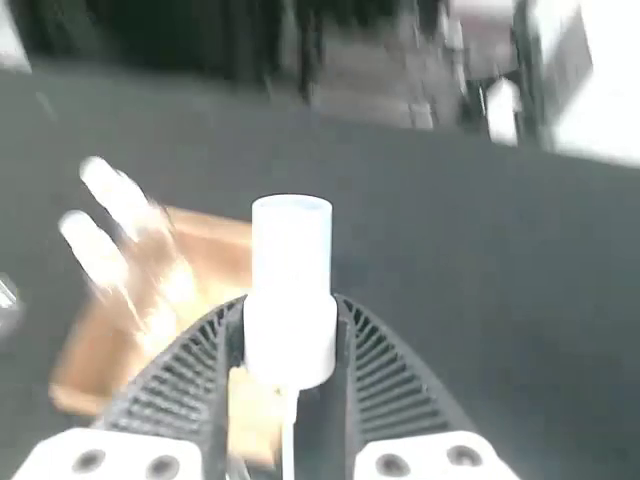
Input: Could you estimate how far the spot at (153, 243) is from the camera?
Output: About 14.0 in
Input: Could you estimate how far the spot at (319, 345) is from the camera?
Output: About 4.7 in
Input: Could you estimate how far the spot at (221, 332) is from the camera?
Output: About 4.5 in
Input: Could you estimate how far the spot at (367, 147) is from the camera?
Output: About 18.8 in
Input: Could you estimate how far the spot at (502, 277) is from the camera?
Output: About 15.8 in
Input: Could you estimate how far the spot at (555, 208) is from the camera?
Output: About 17.2 in
